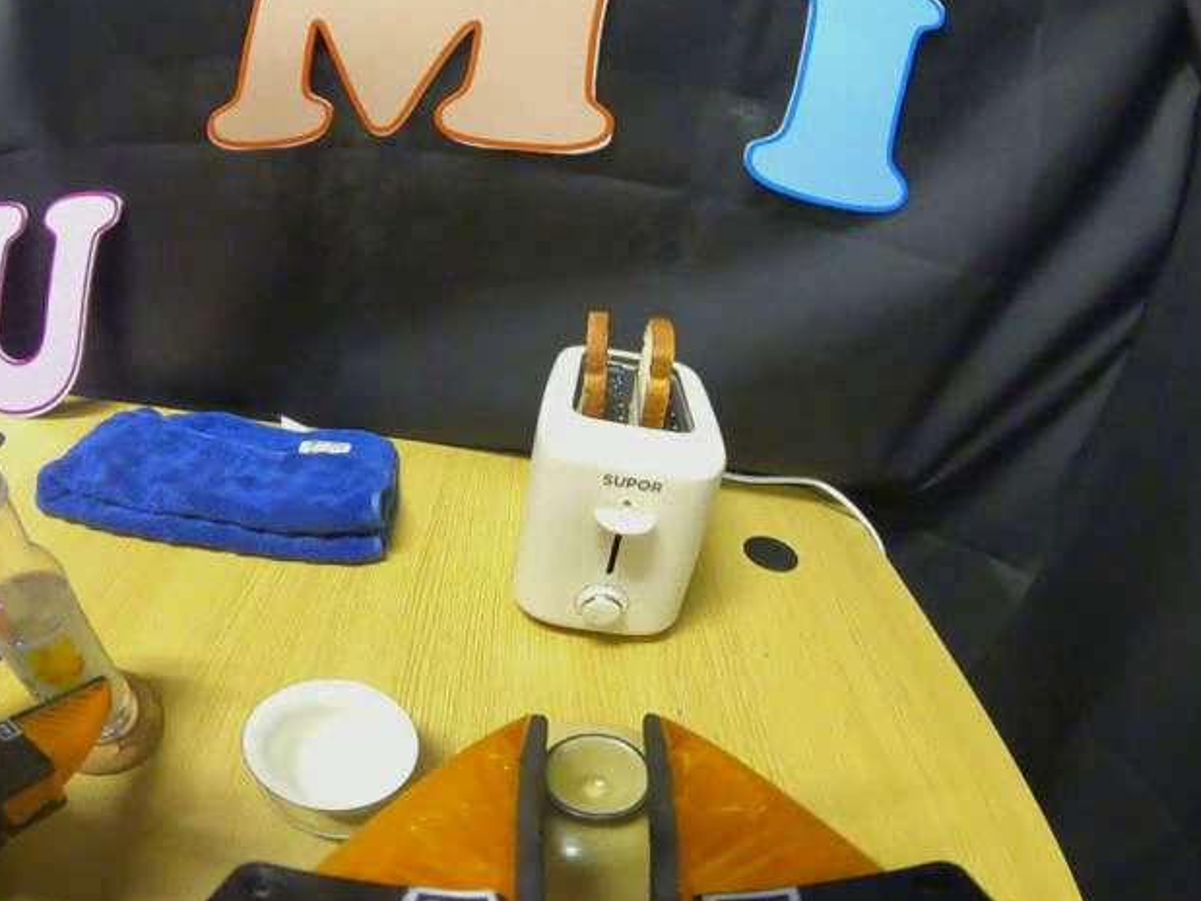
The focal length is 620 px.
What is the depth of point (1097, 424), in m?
0.566
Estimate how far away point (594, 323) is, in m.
0.441
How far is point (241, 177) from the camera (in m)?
0.470
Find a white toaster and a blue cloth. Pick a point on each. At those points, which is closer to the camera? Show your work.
White toaster: pixel (619, 474), depth ≈ 36.7 cm
Blue cloth: pixel (187, 478), depth ≈ 45.1 cm
Comparison: 36.7 < 45.1
Closer to the camera: white toaster
